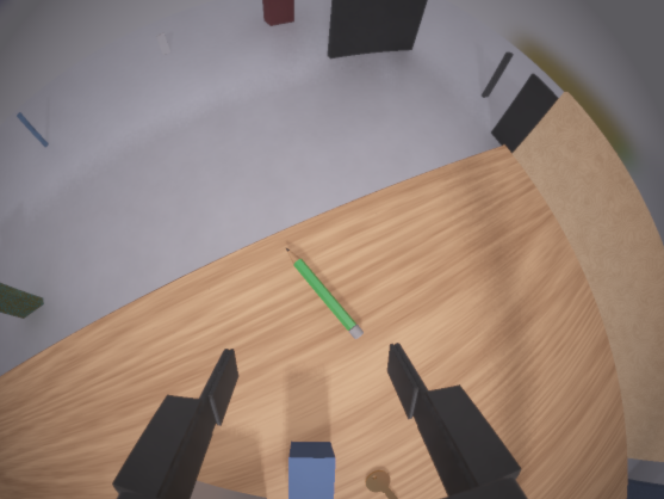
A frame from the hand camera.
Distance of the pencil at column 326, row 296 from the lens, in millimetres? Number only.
233

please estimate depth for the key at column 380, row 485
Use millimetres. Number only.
180

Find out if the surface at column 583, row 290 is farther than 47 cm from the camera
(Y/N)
N

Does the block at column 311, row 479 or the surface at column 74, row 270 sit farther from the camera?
surface at column 74, row 270

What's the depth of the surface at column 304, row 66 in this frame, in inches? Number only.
71.3

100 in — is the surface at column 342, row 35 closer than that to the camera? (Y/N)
Y

